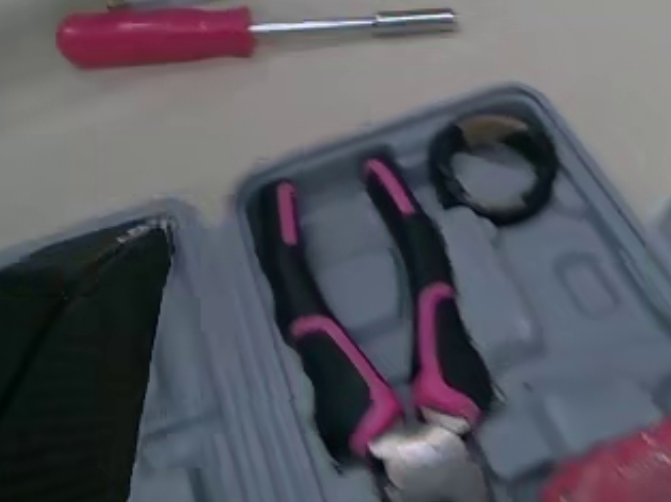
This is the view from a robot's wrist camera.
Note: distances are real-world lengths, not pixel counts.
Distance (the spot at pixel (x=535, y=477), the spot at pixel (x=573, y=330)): 4.7 centimeters
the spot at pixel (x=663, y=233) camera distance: 26.6 centimeters
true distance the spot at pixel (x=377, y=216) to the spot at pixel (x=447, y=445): 8.9 centimeters
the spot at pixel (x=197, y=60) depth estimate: 37.4 centimeters
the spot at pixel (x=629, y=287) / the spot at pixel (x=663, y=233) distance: 2.2 centimeters
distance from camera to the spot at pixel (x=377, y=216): 29.7 centimeters
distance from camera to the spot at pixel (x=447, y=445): 23.9 centimeters
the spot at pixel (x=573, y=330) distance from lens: 25.8 centimeters
